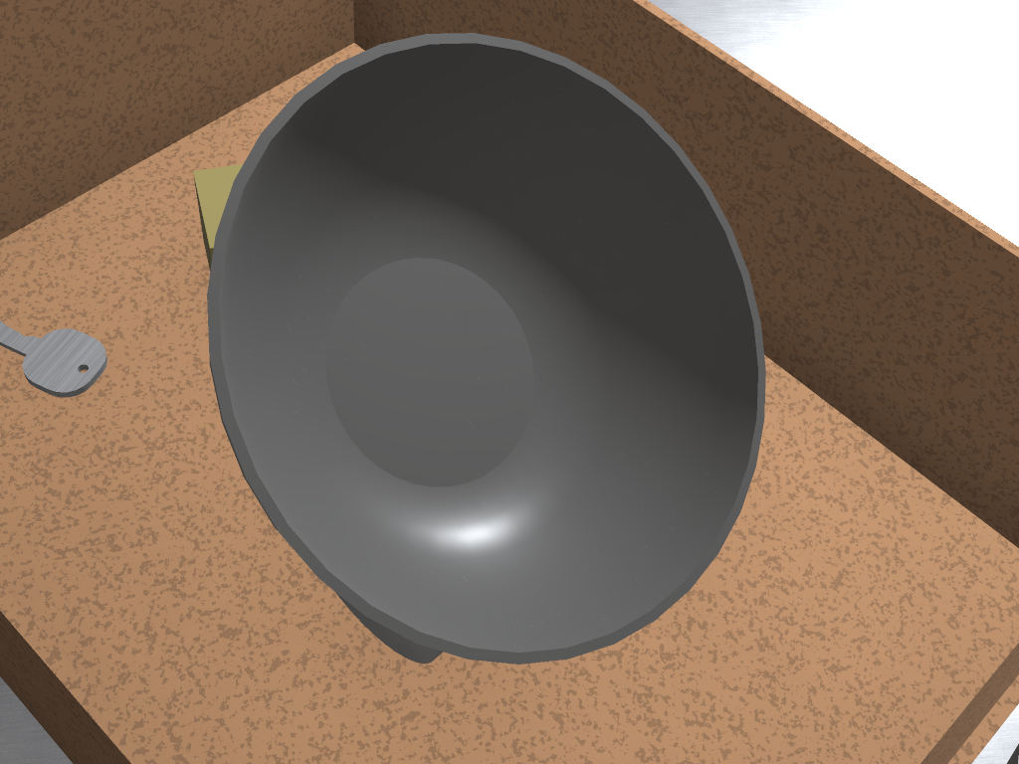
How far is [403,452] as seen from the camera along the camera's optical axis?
0.391 metres

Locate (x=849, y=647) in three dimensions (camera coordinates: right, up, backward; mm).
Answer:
(119, -93, -459)

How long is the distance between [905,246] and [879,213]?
14 millimetres

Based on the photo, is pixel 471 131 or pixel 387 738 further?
pixel 387 738

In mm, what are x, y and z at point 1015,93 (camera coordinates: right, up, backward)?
(251, 143, -648)

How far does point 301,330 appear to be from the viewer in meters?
0.379

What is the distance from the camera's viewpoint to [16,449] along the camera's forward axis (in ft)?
1.563

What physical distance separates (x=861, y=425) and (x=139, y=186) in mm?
315

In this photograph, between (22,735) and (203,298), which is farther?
(203,298)

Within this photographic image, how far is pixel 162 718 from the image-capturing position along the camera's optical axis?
0.423 m

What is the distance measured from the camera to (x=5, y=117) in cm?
49.6

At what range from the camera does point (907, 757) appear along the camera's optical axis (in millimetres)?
437

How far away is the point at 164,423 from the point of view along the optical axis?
48.9 centimetres

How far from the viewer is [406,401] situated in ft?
1.294

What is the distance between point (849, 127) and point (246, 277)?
1.210 feet

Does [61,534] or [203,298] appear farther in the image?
[203,298]

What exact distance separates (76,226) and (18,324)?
54 millimetres
